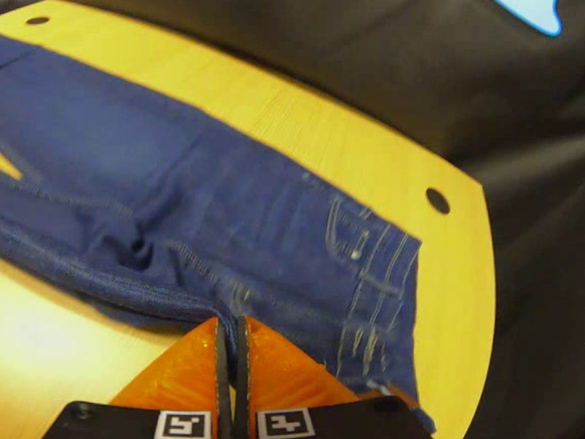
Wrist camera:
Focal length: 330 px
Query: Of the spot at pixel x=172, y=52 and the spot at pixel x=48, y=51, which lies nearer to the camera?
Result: spot at pixel x=48, y=51
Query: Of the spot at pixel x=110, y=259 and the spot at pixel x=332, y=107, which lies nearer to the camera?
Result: spot at pixel x=110, y=259
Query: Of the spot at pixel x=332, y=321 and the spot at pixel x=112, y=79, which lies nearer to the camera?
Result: spot at pixel x=332, y=321
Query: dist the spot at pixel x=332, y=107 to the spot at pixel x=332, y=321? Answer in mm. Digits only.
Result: 414
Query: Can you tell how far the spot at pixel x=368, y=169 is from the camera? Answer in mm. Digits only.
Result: 478
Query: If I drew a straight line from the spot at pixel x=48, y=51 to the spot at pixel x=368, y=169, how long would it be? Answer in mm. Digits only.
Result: 563
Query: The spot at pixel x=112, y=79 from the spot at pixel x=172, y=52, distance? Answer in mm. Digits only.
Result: 160
